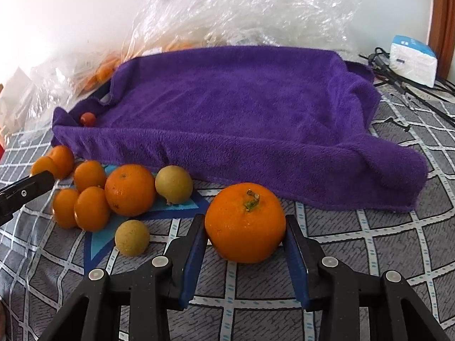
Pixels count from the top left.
Prompt: Tell me how wide the orange near [245, 220] is.
A. 0.063 m B. 0.023 m C. 0.014 m D. 0.038 m
Response: D.

Prompt: Could you check which is nearer to the camera, the purple cloth or the orange near [245, 220]?
A. the orange B. the purple cloth
Response: A.

